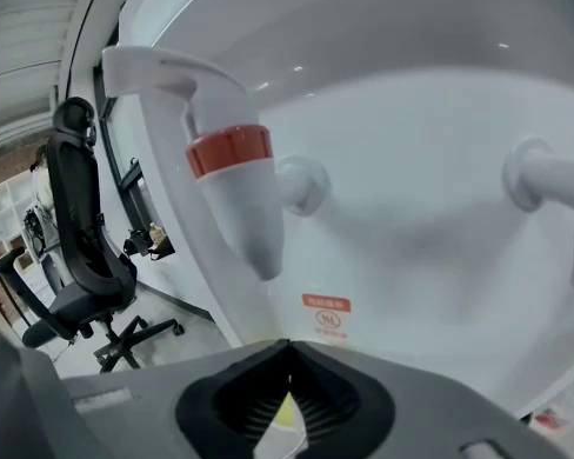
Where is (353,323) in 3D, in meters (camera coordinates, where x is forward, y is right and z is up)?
(0.104, 0.045, -0.062)

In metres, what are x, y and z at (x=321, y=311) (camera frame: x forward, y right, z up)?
(0.114, 0.024, -0.056)

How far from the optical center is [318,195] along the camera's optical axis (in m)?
0.087

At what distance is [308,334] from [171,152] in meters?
0.161

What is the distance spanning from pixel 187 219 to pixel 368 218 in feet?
0.341

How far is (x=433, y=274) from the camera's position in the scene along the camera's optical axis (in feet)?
0.231

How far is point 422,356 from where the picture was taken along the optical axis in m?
0.084

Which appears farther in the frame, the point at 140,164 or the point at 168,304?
the point at 168,304

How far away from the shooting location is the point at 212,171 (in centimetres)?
4.4

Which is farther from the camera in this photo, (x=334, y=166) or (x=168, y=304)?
(x=168, y=304)

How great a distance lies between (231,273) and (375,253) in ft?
0.309

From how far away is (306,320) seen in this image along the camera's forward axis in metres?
0.124

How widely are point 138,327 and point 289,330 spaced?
4.541 ft

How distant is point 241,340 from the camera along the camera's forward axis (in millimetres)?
135

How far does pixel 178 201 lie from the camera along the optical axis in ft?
0.331

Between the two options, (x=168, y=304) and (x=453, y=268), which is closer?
(x=453, y=268)

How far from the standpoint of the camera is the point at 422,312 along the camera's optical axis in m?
0.078
